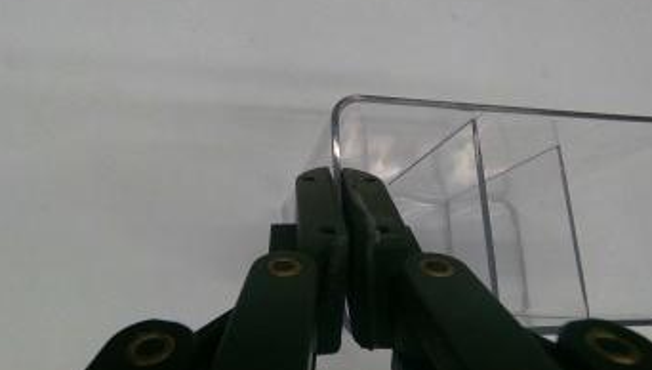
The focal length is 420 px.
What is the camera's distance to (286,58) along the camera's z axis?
222 mm

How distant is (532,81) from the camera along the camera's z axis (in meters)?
0.253

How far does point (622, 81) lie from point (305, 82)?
0.662 ft

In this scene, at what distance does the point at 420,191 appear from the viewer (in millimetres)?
208

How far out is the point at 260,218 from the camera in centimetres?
19.7

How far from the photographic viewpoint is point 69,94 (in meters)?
0.193

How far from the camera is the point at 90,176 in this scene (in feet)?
0.607

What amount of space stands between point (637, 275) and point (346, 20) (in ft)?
0.712

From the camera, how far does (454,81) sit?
241mm

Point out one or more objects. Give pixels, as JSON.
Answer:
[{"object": "clear plastic organizer", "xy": [513, 208]}]

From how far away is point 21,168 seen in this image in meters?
0.180

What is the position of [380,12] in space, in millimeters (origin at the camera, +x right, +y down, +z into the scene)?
(31, -99, 242)

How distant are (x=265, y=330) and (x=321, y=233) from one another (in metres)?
0.029

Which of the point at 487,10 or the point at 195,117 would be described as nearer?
the point at 195,117

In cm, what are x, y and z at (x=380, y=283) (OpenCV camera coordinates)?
(1.1, 2.0, 8.3)

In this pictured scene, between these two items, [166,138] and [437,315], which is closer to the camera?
[437,315]

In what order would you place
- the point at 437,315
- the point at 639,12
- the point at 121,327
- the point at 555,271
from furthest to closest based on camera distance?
1. the point at 639,12
2. the point at 555,271
3. the point at 121,327
4. the point at 437,315

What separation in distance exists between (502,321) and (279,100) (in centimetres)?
17.3
